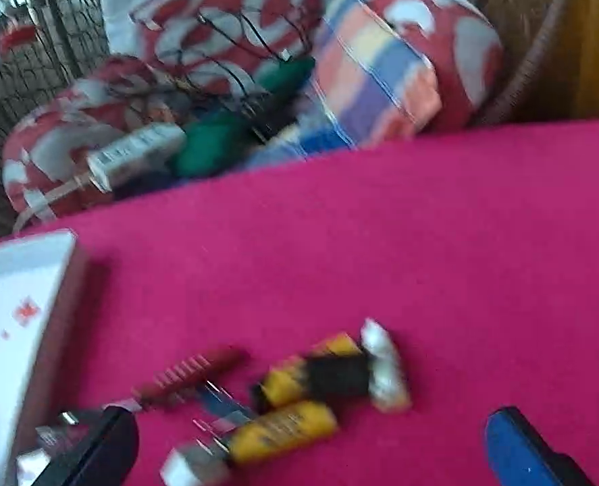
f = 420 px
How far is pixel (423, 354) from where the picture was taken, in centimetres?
Roughly 26.9cm.
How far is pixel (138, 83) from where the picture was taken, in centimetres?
Roughly 67.6cm.
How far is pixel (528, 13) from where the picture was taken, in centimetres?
Roughly 40.7cm.
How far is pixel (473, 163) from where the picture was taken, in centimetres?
Roughly 38.7cm.
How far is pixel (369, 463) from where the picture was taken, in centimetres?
Roughly 22.6cm.
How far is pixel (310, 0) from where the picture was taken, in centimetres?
Roughly 70.0cm.
